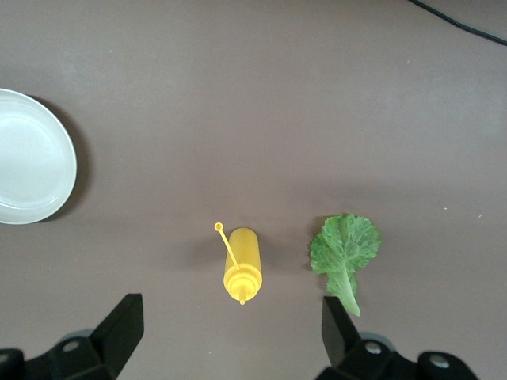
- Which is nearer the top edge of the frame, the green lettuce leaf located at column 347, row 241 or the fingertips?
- the green lettuce leaf located at column 347, row 241
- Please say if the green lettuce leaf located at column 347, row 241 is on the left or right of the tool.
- right
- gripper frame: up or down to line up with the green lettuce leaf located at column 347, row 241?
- down
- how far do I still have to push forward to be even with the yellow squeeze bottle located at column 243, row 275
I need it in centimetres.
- 19 centimetres
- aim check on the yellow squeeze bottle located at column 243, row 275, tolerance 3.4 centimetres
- no
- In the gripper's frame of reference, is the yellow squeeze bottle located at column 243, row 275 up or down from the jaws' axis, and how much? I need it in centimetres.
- 6 centimetres down
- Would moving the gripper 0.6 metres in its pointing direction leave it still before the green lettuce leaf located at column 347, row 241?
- no
